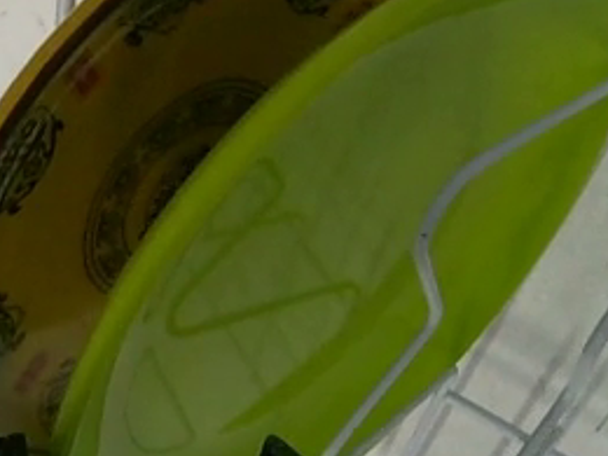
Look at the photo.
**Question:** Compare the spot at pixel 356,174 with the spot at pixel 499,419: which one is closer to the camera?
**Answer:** the spot at pixel 356,174

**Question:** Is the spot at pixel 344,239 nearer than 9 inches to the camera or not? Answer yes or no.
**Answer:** yes

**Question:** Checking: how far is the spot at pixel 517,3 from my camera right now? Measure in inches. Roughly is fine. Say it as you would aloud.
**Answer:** six inches

